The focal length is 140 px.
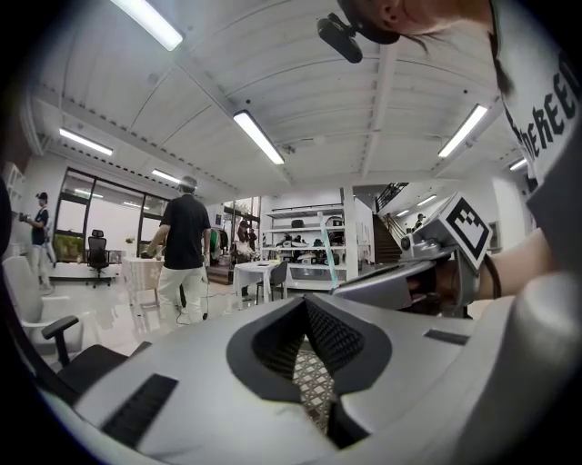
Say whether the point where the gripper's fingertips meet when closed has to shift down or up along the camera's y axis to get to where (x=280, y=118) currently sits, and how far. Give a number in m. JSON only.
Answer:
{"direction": "up", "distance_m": 1.617}

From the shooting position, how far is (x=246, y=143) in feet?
6.853

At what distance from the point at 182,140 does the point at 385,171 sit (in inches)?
167.72

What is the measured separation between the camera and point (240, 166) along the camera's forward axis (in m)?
2.794

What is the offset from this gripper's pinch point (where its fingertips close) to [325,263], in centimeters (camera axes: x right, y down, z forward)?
(55.3, 67.9, 274.5)

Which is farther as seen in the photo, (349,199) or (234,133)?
(349,199)

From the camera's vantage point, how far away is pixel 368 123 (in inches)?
62.73

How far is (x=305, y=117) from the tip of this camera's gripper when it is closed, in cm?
219.4

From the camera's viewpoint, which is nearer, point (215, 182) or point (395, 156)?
point (395, 156)

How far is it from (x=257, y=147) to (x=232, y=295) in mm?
2798

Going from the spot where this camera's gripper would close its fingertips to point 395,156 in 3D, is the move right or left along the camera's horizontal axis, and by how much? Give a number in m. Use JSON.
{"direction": "right", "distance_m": 1.950}

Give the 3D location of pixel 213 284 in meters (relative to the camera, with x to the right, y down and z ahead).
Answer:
(-1.989, 1.285, 2.762)

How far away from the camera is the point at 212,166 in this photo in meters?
2.639

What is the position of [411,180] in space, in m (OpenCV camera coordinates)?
(2.746, -1.210, 2.688)

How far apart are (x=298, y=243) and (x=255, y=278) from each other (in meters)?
1.228

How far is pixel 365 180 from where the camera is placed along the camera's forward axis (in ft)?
10.001

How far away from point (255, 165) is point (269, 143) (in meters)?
1.204

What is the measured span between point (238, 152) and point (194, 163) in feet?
3.728

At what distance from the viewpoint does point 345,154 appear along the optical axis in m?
2.430

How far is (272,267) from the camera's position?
6.428 feet

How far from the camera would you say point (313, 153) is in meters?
2.431

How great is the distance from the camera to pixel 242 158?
2.492m

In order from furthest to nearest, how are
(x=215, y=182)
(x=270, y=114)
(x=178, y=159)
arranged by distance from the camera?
(x=215, y=182) → (x=178, y=159) → (x=270, y=114)

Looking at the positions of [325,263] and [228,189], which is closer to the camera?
[325,263]

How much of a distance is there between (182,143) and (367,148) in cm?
331.3

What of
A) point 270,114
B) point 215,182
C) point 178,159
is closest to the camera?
point 270,114

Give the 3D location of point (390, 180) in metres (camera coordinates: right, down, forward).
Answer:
(2.197, -1.189, 2.834)
